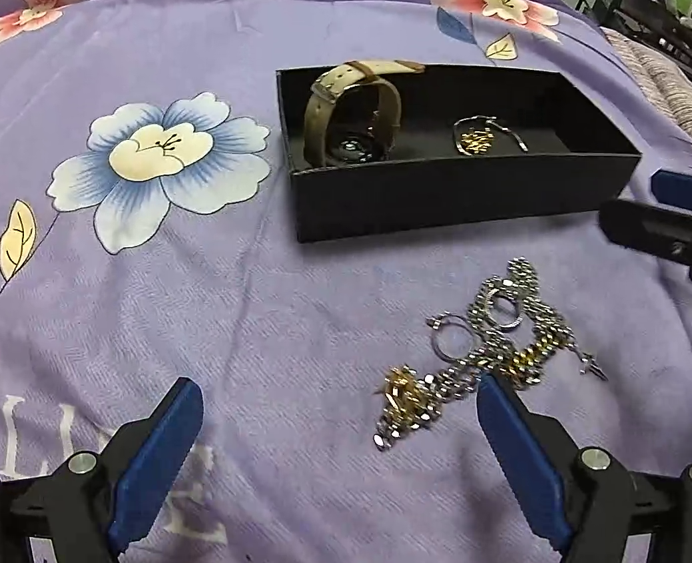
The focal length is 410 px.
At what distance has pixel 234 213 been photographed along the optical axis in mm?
190

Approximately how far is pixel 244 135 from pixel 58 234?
122 mm

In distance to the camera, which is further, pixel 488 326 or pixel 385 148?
pixel 385 148

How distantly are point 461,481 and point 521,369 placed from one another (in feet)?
0.168

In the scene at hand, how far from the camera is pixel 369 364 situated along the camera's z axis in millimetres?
152

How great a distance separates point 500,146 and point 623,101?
0.637ft

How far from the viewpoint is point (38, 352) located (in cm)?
13.3

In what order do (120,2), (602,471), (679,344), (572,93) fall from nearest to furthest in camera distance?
1. (602,471)
2. (679,344)
3. (572,93)
4. (120,2)

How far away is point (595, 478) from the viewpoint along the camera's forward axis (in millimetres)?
65

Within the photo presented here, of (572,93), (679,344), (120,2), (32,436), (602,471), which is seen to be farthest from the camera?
(120,2)

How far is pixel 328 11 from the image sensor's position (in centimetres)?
34.7

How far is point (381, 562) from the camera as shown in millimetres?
109

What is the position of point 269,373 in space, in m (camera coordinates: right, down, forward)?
(-0.028, 0.034, 0.145)

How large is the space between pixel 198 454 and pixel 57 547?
7.6 centimetres

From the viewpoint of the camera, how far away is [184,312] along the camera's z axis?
0.155 metres

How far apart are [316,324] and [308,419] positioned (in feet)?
0.125

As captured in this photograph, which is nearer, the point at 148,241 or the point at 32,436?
the point at 32,436

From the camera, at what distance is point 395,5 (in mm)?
348

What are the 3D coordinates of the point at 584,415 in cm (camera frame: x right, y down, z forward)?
(9.8, 5.6, 14.1)

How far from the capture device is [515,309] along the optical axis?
0.169m

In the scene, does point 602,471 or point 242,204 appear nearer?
point 602,471

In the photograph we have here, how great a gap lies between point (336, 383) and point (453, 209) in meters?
0.097

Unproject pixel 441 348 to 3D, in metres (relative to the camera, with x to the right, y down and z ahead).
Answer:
(0.038, 0.027, 0.157)
